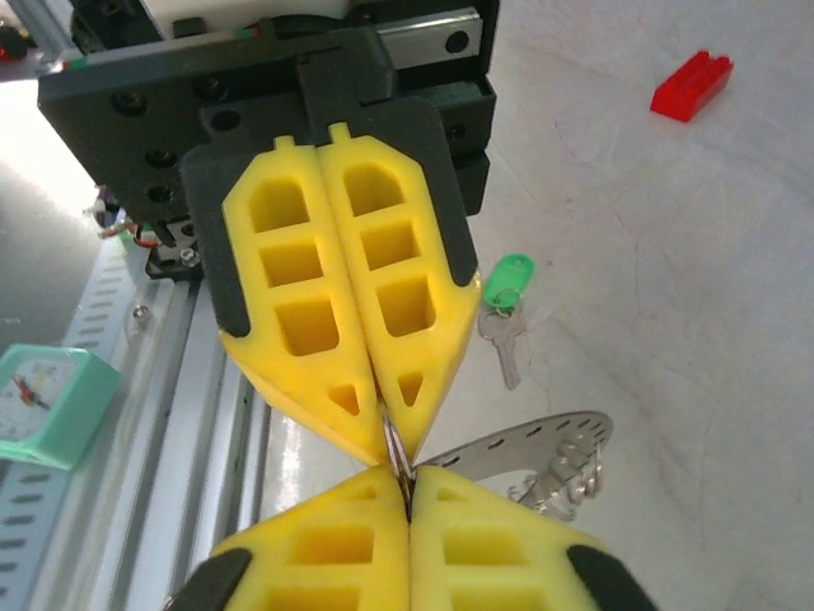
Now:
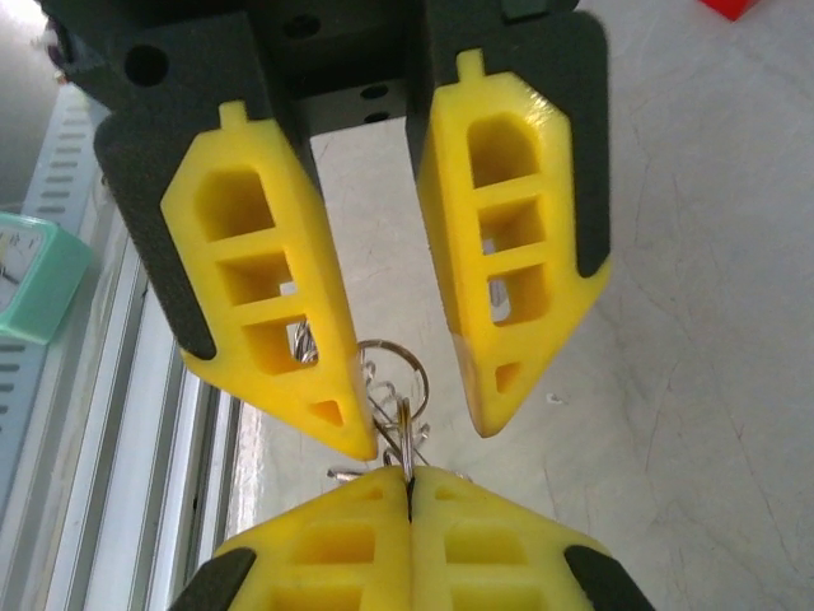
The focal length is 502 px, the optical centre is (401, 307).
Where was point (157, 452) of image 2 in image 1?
[174, 574]
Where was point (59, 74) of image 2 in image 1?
[103, 231]
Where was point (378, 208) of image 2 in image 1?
hidden
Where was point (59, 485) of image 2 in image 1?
out of view
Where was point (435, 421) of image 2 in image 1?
hidden
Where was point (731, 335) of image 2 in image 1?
[760, 392]
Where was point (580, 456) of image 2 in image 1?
[626, 537]
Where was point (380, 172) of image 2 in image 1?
hidden
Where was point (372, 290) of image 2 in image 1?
hidden
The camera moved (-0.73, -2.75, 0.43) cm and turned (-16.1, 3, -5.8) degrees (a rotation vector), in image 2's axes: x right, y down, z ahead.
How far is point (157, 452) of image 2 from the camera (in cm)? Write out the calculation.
Match in image 1: (174, 574)
Lens distortion: small
Without the rotation = (174, 574) rotated by (16.1, -3, 5.8) degrees = (147, 394)
Disparity in y = 394 - 452 = -58 px
Pixels from centre = 394 - 307 = 87 px
Depth = (focal length · move down - pixels from centre · move ahead) / disparity = (502 · (-2.75) - 87 · 0.43) / (-58) = (-1380.5 - 37.41) / (-58) = -1417.91 / (-58) = 24.4 cm
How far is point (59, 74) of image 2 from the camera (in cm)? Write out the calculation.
Match in image 1: (103, 231)
Lens distortion: small
Without the rotation = (103, 231) rotated by (16.1, -3, 5.8) degrees = (52, 34)
Disparity in y = 34 - 74 = -40 px
Pixels from centre = 34 - 307 = -273 px
Depth = (focal length · move down - pixels from centre · move ahead) / disparity = (502 · (-2.75) - (-273) · 0.43) / (-40) = (-1380.5 - (-117.39)) / (-40) = -1263.11 / (-40) = 31.6 cm
